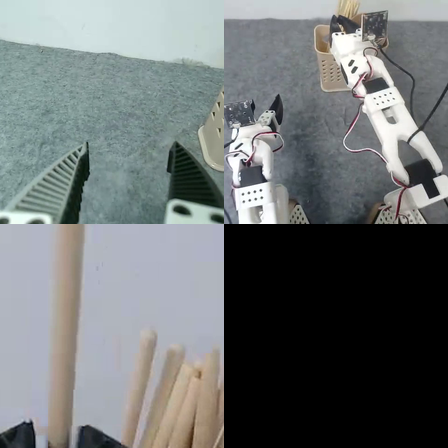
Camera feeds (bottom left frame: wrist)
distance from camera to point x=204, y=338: 0.36 meters
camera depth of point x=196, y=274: 0.34 meters
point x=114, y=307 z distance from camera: 0.37 meters
